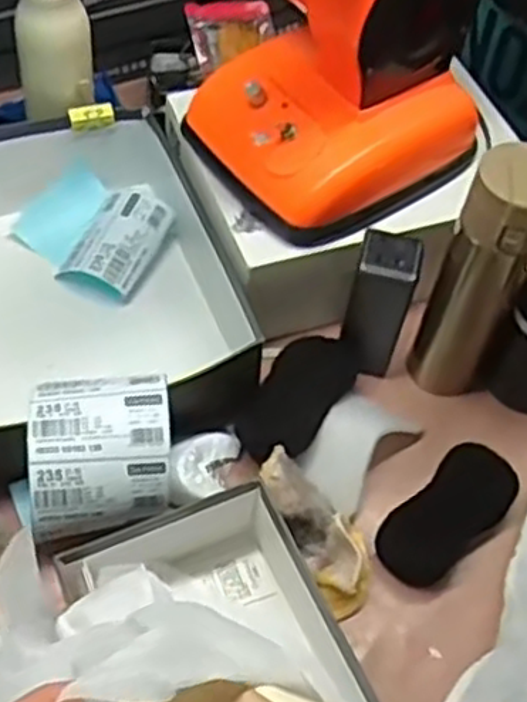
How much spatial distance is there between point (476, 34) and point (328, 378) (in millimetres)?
447

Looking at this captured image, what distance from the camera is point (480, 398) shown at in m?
0.81

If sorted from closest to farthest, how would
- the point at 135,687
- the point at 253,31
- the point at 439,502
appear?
1. the point at 135,687
2. the point at 439,502
3. the point at 253,31

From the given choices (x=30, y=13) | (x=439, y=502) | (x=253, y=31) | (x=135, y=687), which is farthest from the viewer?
(x=253, y=31)

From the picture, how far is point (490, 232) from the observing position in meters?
0.64

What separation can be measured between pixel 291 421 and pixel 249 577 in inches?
5.37

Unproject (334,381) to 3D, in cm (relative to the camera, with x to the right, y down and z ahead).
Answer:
(6.0, 2.6, 75.8)

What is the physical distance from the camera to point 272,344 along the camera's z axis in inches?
32.09

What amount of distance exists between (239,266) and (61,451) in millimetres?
213

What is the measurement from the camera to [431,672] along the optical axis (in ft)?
2.14

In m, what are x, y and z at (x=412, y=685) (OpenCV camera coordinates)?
(0.109, 0.244, 0.647)

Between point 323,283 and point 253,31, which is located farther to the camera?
point 253,31

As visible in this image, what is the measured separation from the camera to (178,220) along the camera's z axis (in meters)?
0.87

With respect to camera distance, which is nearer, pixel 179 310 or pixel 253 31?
pixel 179 310

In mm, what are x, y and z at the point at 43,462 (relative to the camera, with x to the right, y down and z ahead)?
(-157, 79, 632)

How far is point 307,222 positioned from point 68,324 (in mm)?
247

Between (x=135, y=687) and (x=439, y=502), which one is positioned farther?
(x=439, y=502)

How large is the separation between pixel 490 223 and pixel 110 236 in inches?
13.86

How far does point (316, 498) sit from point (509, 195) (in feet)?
0.85

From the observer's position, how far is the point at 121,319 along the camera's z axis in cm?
83.0

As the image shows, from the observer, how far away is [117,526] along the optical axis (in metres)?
0.66

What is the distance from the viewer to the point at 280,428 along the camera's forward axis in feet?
2.44

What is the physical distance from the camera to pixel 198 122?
30.62 inches
